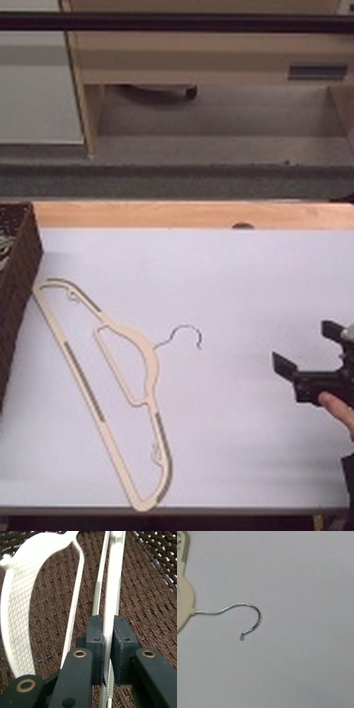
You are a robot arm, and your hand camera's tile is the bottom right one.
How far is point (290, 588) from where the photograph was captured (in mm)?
334

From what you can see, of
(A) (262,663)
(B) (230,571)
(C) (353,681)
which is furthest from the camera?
(B) (230,571)

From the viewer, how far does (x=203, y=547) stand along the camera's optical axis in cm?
42.8

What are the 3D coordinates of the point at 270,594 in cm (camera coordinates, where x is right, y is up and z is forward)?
(0.6, 2.9, 33.0)

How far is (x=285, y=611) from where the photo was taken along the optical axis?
0.307 m

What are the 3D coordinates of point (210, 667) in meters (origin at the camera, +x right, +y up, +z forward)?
(-0.051, -0.045, 0.268)

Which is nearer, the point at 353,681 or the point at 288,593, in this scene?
the point at 353,681

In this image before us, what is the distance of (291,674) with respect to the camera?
0.251 metres

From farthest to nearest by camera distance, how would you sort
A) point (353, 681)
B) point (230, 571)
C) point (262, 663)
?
1. point (230, 571)
2. point (262, 663)
3. point (353, 681)

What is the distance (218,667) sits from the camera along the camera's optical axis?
10.49 inches

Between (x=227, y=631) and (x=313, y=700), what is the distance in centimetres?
11.6

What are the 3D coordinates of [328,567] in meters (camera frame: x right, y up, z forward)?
(0.079, 0.066, 0.354)

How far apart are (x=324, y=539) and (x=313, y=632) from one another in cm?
17.9

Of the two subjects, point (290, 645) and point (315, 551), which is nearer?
point (290, 645)

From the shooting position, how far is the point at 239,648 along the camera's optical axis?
0.280m

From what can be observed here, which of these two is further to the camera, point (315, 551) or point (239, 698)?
point (315, 551)

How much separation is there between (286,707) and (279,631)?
0.083 metres

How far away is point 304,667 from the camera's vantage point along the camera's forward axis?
0.254 meters

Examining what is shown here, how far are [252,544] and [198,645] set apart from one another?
19.2 cm

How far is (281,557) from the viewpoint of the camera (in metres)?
0.381

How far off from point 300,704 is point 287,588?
0.148 metres

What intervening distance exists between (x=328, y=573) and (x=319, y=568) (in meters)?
0.016

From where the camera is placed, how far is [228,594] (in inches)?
13.37
